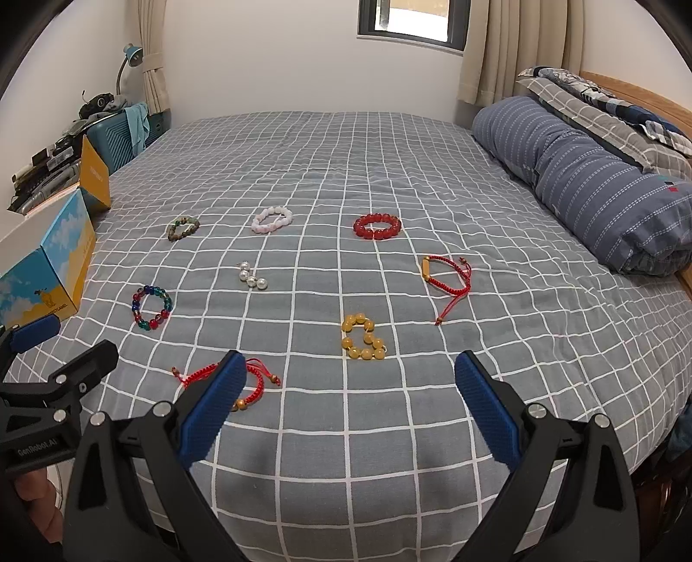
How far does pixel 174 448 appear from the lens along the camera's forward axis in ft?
0.16

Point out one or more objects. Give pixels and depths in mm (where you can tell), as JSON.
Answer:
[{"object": "yellow amber-bead bracelet", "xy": [362, 337]}, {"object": "gold tube", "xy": [426, 269], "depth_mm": 318}]

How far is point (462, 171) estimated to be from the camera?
0.69 metres

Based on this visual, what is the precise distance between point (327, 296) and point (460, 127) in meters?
1.14

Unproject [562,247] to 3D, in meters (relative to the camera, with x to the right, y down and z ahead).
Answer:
(0.398, -0.064, 0.389)

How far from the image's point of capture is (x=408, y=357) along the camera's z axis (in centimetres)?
23.1

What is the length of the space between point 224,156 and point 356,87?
0.67m

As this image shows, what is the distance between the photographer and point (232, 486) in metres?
0.13

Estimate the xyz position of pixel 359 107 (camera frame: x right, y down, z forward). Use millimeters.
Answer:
(28, -785, 1020)

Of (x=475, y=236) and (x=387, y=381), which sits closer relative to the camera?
(x=387, y=381)

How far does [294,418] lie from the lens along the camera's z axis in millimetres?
177

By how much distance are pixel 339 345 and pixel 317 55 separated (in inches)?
47.99

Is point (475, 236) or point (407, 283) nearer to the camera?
point (407, 283)

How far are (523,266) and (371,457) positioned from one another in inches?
13.40

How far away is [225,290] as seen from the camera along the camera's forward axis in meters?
0.27

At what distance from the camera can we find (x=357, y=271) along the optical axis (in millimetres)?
307

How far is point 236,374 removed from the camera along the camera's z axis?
0.10 m

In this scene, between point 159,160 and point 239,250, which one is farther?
point 159,160
